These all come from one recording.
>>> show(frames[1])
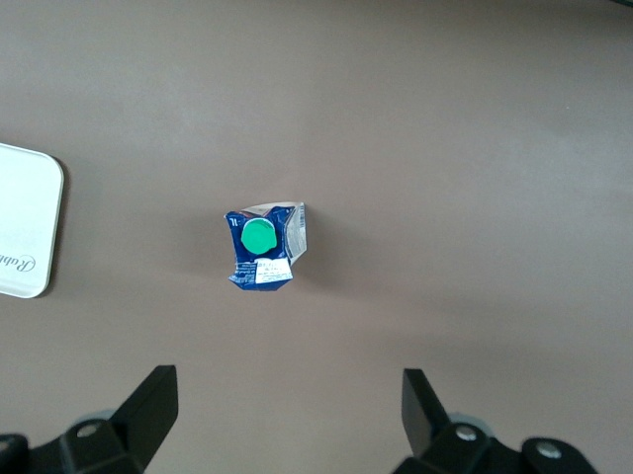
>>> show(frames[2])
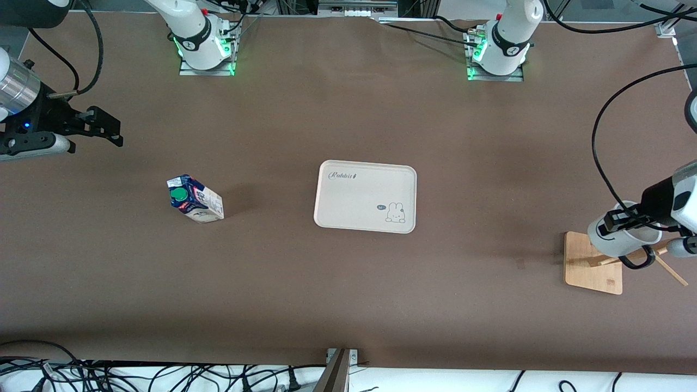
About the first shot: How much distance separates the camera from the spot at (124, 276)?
574 millimeters.
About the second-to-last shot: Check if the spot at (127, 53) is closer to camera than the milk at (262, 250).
Nope.
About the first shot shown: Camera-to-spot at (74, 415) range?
605 millimeters.
